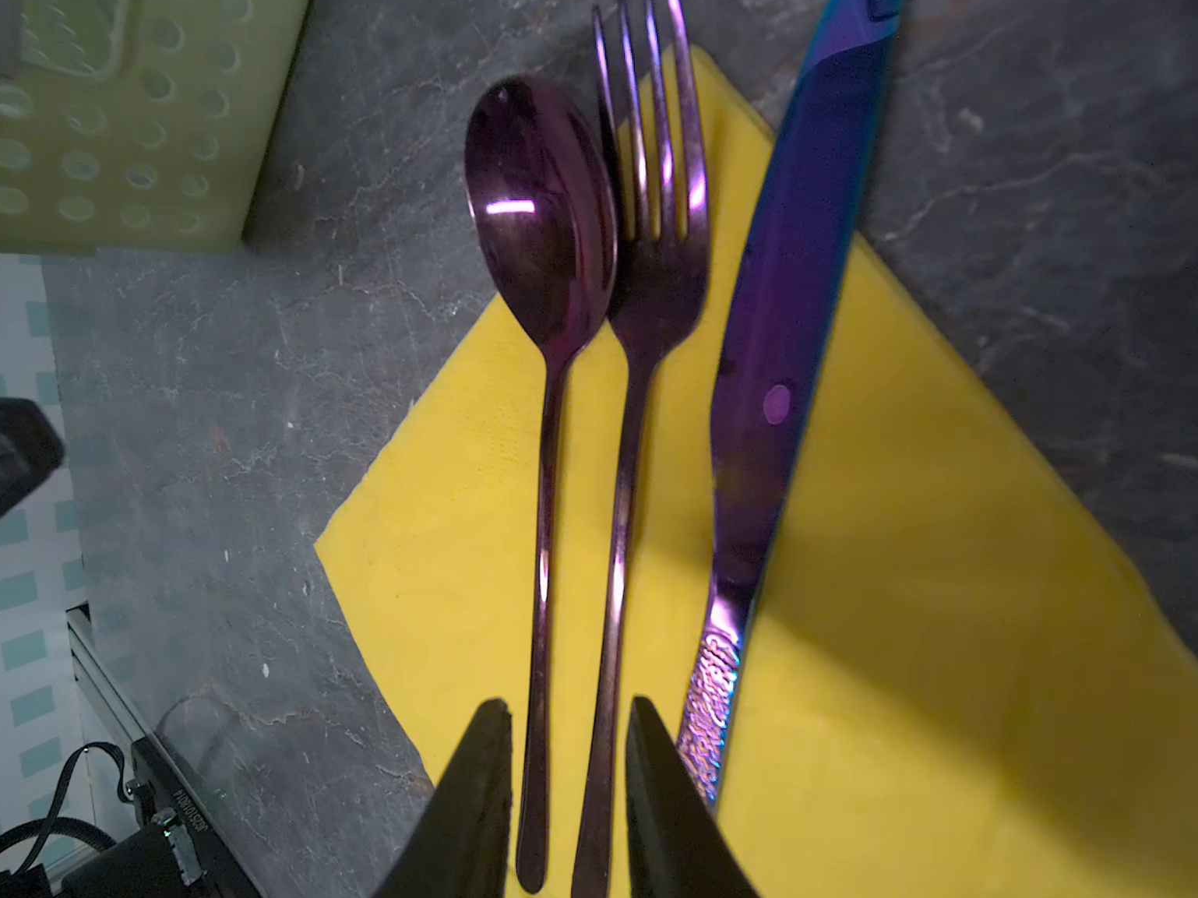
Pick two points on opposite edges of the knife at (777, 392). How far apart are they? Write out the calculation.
Actual span: about 1.8 cm
Endpoints: (717, 378), (811, 401)
Span in pixels = sqrt((811 - 717)^2 + (401 - 378)^2) = 97 px
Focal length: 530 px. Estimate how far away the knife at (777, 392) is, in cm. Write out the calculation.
Distance = focal length * actual span / span in pixels = 530 * 1.8 / 97 = 9.8 cm
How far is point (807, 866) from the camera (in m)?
0.113
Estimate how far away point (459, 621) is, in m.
0.170
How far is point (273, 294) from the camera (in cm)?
21.3
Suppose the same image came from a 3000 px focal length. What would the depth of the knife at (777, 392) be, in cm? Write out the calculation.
Distance = focal length * actual span / span in pixels = 3000 * 1.8 / 97 = 55.7 cm
